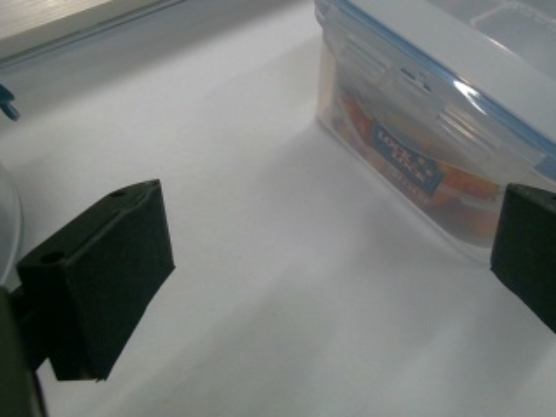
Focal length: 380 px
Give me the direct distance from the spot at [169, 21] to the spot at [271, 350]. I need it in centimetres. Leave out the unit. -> 20
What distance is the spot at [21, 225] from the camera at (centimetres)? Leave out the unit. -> 16
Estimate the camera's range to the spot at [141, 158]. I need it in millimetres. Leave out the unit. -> 175
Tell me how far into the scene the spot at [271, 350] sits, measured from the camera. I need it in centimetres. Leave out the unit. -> 13
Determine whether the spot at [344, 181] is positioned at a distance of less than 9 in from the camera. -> yep
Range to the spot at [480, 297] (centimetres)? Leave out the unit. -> 14
